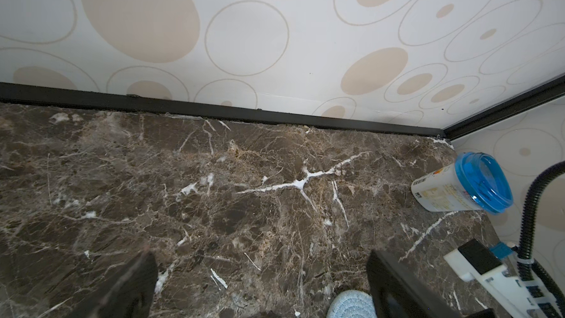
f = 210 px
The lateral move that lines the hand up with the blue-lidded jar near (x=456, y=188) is 31.9 centimeters right.
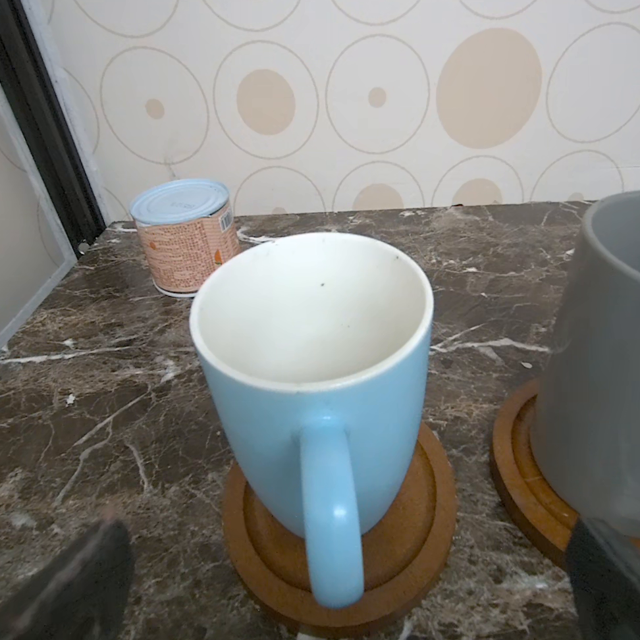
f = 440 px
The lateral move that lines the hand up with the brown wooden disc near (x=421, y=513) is 3.1 centimeters right.
